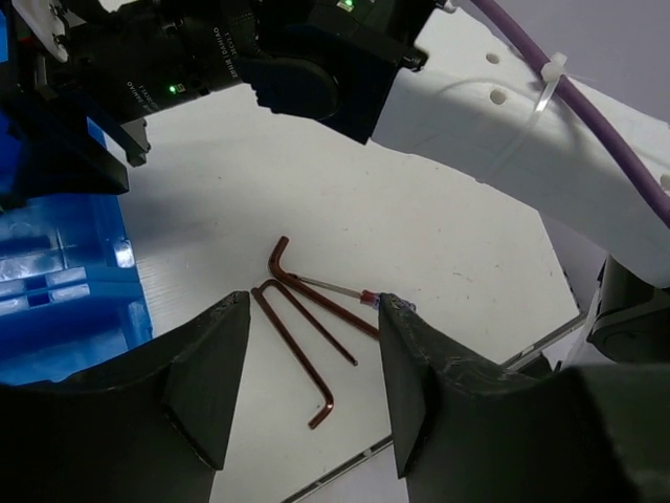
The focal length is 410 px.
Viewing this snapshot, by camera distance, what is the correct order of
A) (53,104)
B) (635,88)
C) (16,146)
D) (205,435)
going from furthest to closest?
(635,88), (16,146), (53,104), (205,435)

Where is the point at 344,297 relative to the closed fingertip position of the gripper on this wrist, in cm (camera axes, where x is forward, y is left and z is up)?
(34.6, -2.7, -3.3)

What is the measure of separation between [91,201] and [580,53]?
72.4cm

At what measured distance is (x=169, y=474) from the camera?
0.250 ft

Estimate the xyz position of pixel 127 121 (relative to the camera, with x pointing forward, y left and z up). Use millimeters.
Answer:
(249, 122, 82)

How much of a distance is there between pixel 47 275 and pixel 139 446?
0.261 metres

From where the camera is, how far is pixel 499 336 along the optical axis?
23.36 inches

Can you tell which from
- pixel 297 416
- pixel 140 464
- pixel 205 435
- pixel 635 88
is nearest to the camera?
pixel 140 464

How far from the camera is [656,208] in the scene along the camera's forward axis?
0.181 metres

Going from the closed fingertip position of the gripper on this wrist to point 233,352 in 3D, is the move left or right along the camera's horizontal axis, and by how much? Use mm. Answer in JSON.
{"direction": "left", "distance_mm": 23}

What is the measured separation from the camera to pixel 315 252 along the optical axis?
0.492 m

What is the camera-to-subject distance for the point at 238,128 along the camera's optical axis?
1.592ft

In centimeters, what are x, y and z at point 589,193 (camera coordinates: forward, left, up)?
(19.9, -12.8, 3.0)

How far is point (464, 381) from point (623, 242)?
19.6cm

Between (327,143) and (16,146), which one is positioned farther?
(327,143)

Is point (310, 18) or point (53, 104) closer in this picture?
point (310, 18)

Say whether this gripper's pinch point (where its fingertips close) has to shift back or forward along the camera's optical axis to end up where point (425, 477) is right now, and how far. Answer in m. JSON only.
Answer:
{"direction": "back", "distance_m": 0.079}

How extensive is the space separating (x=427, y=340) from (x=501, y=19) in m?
0.183

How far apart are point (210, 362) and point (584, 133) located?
0.188 metres

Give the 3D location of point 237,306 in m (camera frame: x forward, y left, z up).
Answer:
(0.129, 0.028, -0.016)

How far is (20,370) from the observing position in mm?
340

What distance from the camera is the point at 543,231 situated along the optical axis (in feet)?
2.291

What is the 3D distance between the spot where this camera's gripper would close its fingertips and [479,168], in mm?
125

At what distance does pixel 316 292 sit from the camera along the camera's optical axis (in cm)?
47.1

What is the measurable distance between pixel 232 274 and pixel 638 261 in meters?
0.349

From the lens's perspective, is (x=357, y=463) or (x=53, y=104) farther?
(x=357, y=463)

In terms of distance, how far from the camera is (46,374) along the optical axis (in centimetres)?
34.7
